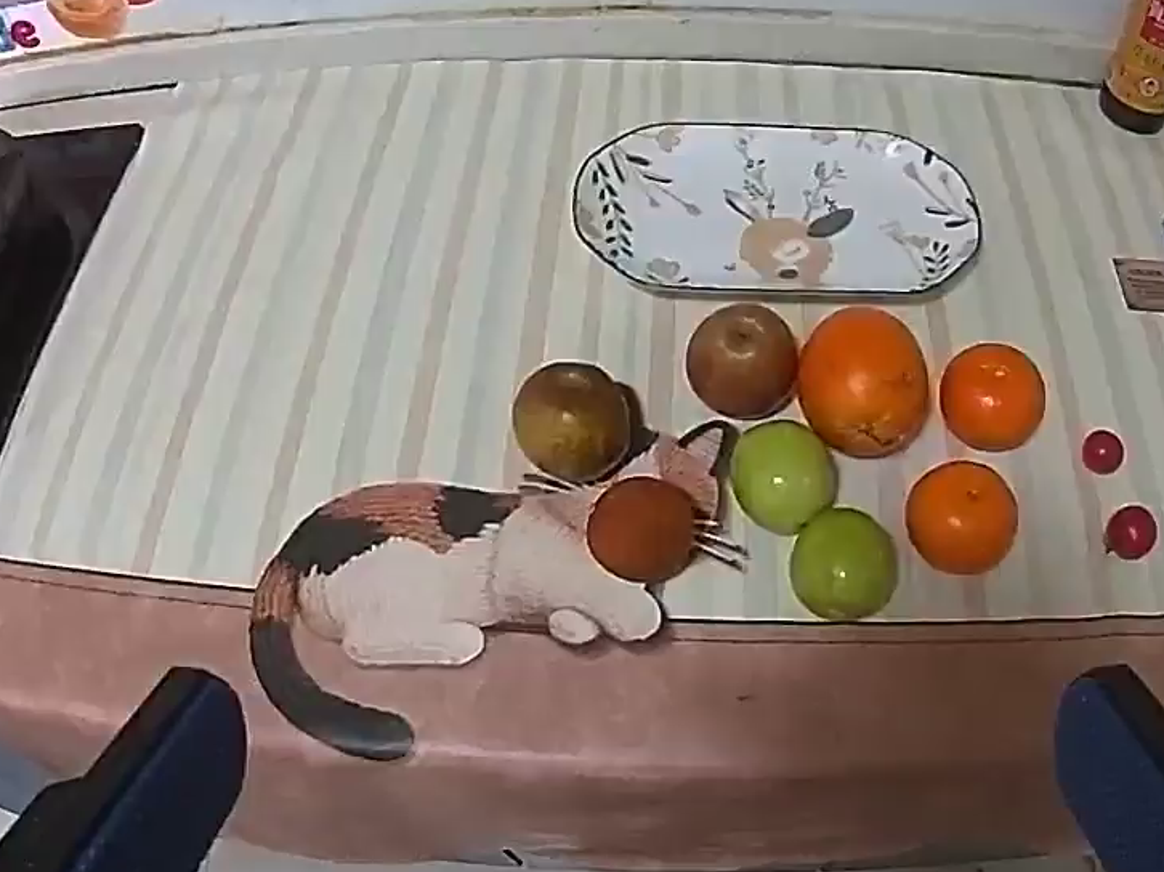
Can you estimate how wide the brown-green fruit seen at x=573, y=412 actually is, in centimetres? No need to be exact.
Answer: 7
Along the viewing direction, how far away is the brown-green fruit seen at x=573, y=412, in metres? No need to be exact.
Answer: 0.53
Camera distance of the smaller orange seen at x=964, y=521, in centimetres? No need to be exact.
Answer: 50
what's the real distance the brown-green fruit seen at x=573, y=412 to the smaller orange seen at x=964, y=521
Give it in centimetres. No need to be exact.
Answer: 22
